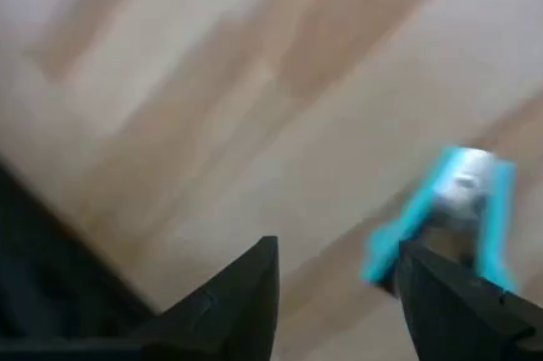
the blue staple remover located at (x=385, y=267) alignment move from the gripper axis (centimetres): 2.3 to the right and 2.9 down
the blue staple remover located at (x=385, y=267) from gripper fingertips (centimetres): 5.6
